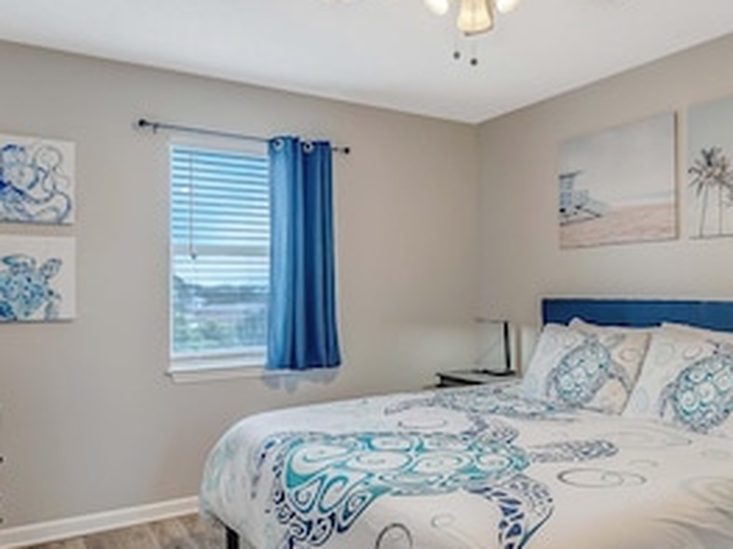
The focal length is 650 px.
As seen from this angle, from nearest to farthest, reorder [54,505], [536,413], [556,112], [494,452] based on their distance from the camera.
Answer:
[494,452] < [536,413] < [54,505] < [556,112]

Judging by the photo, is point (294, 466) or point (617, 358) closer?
point (294, 466)

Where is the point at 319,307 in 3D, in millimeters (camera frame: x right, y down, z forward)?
(-259, 228, 4149)

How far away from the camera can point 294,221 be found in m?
4.12

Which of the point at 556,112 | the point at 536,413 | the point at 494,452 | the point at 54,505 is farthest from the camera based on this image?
the point at 556,112

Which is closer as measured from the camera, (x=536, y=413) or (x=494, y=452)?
(x=494, y=452)

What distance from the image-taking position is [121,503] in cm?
373

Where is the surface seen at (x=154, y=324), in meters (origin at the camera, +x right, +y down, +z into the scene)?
(-1.16, 0.31, 3.87)

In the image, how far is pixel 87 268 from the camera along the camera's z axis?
3.73 meters

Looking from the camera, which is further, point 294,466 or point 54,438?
point 54,438

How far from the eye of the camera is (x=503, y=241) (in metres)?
4.71

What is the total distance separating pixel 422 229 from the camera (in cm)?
473

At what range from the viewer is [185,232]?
4.02 m

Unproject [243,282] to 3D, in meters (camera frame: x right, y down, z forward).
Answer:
(-0.72, 0.07, 4.18)

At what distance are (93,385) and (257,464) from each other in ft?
5.31

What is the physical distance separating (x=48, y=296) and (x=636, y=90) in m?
3.40

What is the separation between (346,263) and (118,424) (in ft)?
5.51

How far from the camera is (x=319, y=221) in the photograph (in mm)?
4178

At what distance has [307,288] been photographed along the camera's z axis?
4.13 metres

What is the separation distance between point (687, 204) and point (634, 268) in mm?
483

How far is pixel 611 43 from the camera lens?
3.33 meters

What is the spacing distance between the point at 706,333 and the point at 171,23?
2881 millimetres

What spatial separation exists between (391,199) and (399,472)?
2861 millimetres
